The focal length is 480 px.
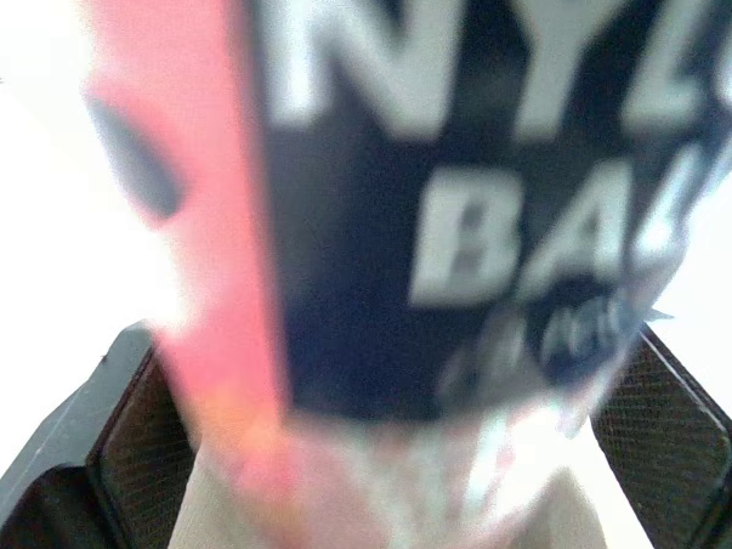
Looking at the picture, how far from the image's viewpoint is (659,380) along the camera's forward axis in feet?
0.21

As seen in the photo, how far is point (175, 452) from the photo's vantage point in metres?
0.07

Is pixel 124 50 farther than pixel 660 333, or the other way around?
pixel 660 333

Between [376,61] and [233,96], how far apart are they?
0.01m

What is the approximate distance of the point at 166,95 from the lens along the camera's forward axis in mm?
39

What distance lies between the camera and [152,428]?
0.07 meters

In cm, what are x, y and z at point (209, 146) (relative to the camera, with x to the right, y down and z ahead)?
(-1.3, -1.1, 4.0)

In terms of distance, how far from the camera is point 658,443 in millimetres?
67

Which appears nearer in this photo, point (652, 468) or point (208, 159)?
point (208, 159)

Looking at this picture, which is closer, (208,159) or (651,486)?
(208,159)

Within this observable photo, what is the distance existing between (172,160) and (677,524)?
0.08m

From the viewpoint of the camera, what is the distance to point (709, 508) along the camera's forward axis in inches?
2.33

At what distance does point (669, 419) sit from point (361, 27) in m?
0.06

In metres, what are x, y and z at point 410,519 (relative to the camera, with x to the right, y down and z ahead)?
(0.006, 0.031, 0.060)

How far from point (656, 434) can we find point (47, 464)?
7.8 centimetres

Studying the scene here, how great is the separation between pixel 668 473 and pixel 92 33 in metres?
0.08

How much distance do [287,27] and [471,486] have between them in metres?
0.06

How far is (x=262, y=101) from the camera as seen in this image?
0.122 feet

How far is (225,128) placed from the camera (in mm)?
39

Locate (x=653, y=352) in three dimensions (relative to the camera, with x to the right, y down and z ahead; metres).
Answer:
(0.040, 0.011, 0.066)

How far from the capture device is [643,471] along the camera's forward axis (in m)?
0.07
